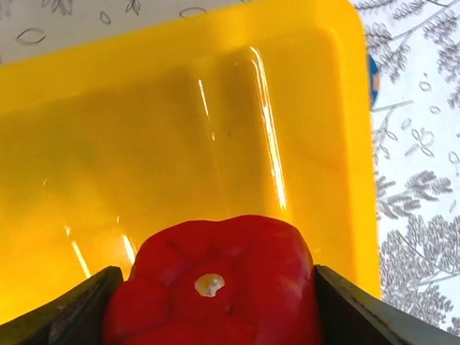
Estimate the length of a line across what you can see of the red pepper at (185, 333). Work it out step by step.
True size ≈ 6.1 cm
Edge pixels: (102, 342), (319, 320)
Apparent size = √((319 − 102)² + (342 − 320)²) = 218 px
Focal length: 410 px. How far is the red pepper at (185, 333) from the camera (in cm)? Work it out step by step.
Distance = focal length × true size ÷ apparent size = 410 × 6.1 ÷ 218 = 11.5 cm
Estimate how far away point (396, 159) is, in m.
0.225
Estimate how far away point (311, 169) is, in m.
0.178
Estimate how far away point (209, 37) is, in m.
0.120
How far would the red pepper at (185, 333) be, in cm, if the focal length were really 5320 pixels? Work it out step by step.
Distance = focal length × true size ÷ apparent size = 5320 × 6.1 ÷ 218 = 148.9 cm
